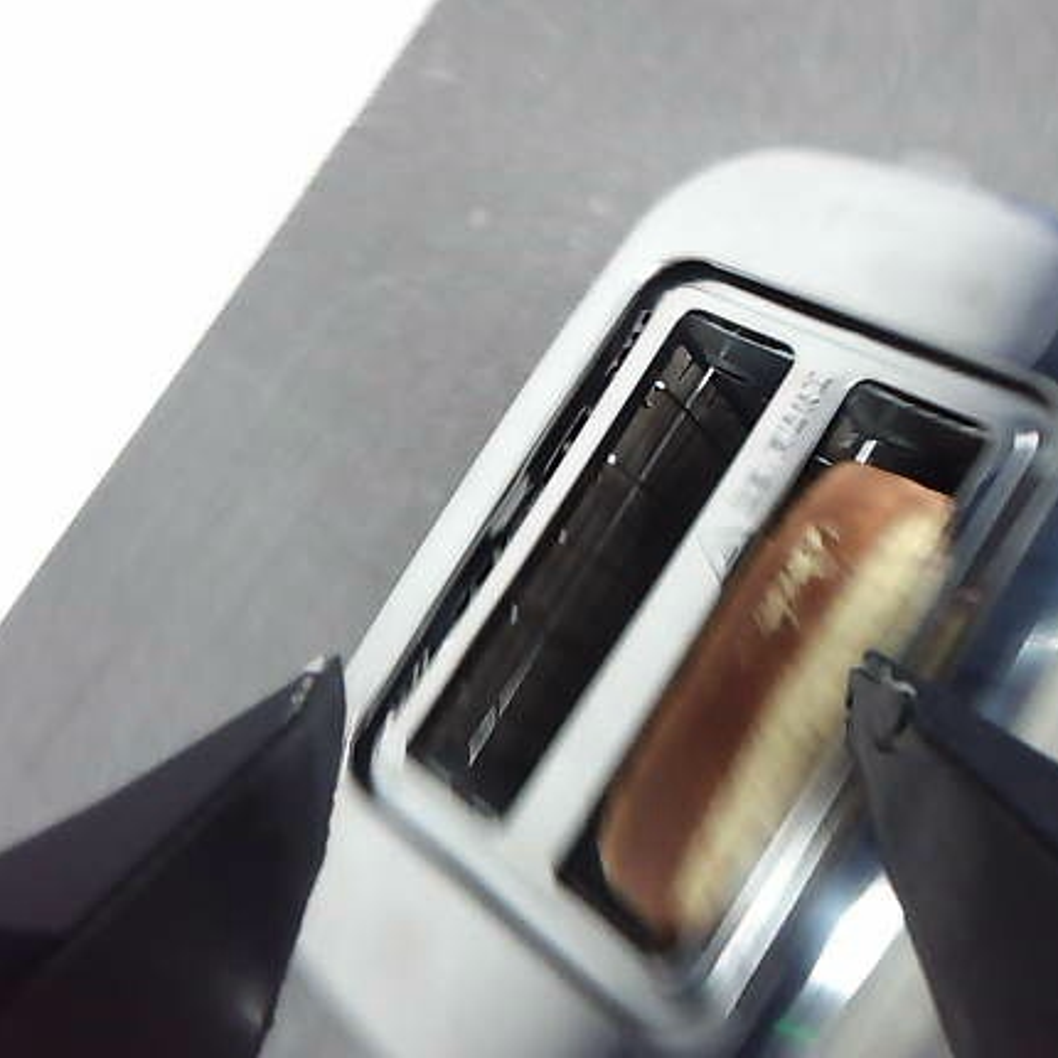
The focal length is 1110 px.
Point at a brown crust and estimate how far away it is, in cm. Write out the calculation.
Location: (744, 653)
Edge pixels: (619, 893), (885, 473)
Size in the image = sqrt((885 - 619)**2 + (893 - 473)**2) = 497 px
True size ~ 10.2 cm
Distance = focal length * true size / size in the image = 1110 * 10.2 / 497 = 22.8 cm
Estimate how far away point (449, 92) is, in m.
0.643
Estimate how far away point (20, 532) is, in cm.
61.8
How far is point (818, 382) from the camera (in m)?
0.281
